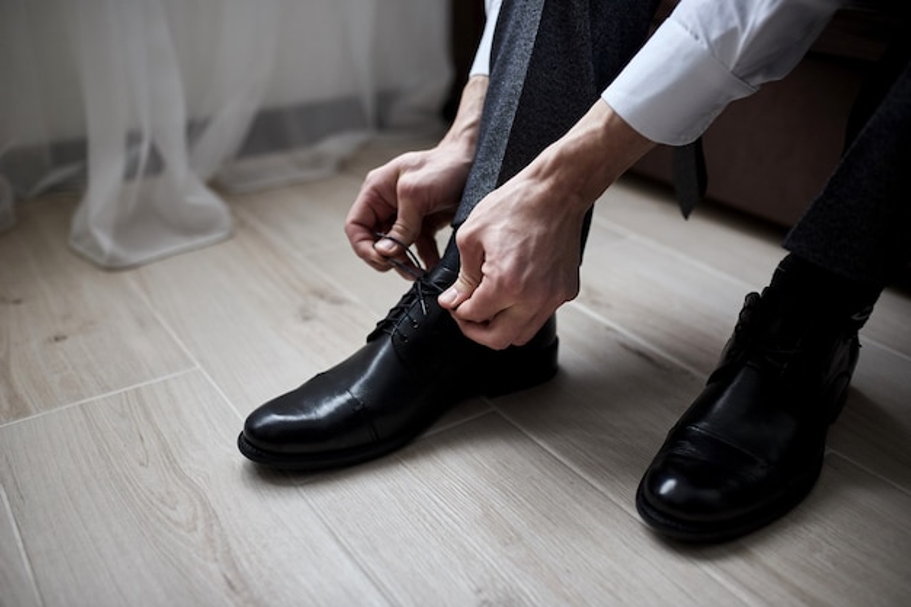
(1) Determine the physical width of the man's left shoe @ x=753, y=425. [meters]
Solution: 0.108
(2) Please, the length of the shoe toe cap @ x=309, y=424? [meters]
Solution: 0.100
(3) Tell me the width of the black leather dress shoe @ x=392, y=386 in the real world. [meters]
Solution: 0.090
(4) What would the black leather dress shoe @ x=392, y=386 measure tip to tip? [meters]
Solution: 0.277
(5) How far do you reckon the black leather dress shoe @ x=392, y=386 is from the shoe toe cap @ x=309, y=424? [meters]
Solution: 0.076
(6) From the black sock @ x=822, y=288, how far is the white shirt cuff @ x=674, y=88? [meters]
Solution: 0.209
